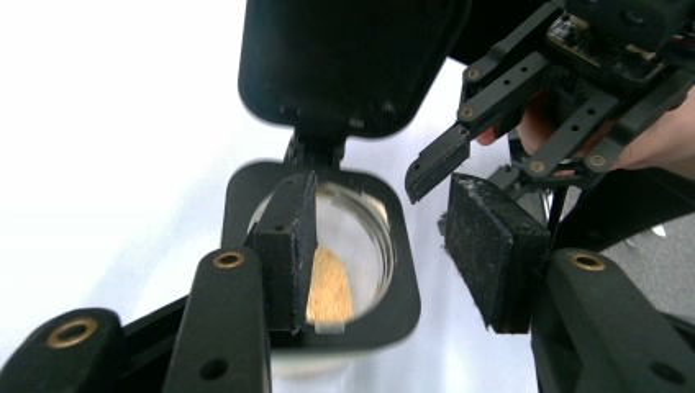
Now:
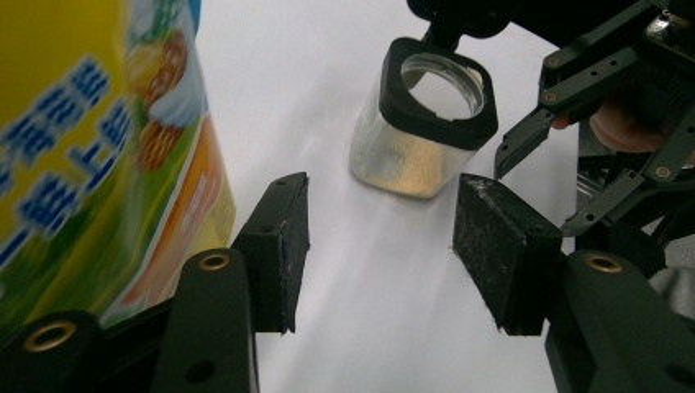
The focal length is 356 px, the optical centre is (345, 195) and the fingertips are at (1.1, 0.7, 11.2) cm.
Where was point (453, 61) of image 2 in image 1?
[340, 186]
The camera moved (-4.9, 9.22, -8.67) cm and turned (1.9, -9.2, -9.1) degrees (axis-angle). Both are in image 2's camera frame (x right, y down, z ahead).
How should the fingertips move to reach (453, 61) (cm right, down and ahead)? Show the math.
Same point in image 1: (340, 186)
Lens distortion: small
With the camera's turn undone = (340, 186) rotated by (-1.9, 9.2, 9.1) degrees = (398, 202)
Disparity in y = 202 - 61 = 141 px
Pixels from centre = 202 - 195 = 7 px
Depth = (focal length · move down - pixels from centre · move ahead) / disparity = (356 · 9.22 - 7 · (-8.67)) / 141 = (3282.32 - (-60.69)) / 141 = 3343.01 / 141 = 23.7 cm
Right of the camera = (x - centre x) · depth / focal length = (453 - 345) · 23.7 / 356 = 7.2 cm
Down from the camera = (y - centre y) · depth / focal length = (61 - 195) · 23.7 / 356 = -8.9 cm
From the fingertips = (right, down, depth) - fingertips = (7.2, -8.9, 23.7) - (1.1, 0.7, 11.2) = (6.1, -9.6, 12.5) cm
Between the fingers? no
